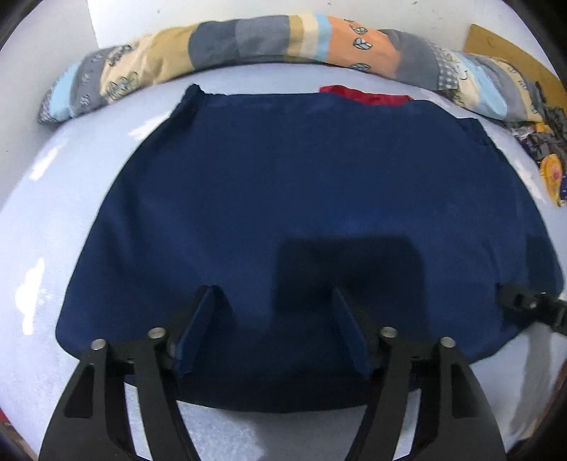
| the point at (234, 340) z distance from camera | 10 cm |
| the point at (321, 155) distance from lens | 16 cm |
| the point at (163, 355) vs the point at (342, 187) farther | The point at (342, 187) |
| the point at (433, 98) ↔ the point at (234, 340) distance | 59 cm |
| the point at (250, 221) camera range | 14 cm |
